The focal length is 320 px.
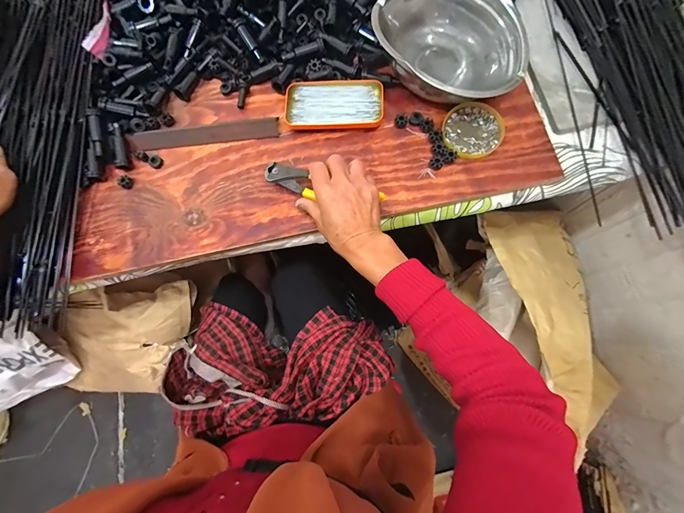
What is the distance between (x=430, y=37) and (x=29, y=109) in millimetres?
619

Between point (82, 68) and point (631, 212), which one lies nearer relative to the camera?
point (82, 68)

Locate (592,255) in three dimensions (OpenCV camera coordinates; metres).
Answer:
(0.564, -0.002, 0.718)

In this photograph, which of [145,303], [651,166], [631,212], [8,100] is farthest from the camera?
[145,303]

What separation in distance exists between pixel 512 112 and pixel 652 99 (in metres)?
0.178

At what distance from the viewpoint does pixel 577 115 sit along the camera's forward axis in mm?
466

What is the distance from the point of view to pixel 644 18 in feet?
1.477

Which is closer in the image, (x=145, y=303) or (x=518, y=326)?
(x=518, y=326)

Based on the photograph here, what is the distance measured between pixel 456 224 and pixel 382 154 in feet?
2.359

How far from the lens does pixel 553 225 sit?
720 millimetres

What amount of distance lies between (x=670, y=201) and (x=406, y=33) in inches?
16.85

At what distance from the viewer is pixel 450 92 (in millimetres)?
444

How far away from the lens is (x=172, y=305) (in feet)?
2.507

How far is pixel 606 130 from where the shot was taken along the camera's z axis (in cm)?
45.9

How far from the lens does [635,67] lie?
1.474ft

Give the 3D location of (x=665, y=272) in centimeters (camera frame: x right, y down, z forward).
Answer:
(57.2, 2.9, 56.5)

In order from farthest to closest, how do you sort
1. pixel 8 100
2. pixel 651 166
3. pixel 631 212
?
pixel 631 212
pixel 8 100
pixel 651 166

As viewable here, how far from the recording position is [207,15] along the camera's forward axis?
0.502 meters

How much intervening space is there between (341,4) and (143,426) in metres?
1.421

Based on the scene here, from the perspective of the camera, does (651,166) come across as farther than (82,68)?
No

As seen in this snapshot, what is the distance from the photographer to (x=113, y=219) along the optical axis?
476mm

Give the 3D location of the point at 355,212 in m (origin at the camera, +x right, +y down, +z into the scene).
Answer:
(0.016, -0.052, 0.375)

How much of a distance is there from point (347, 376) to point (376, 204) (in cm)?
25.9
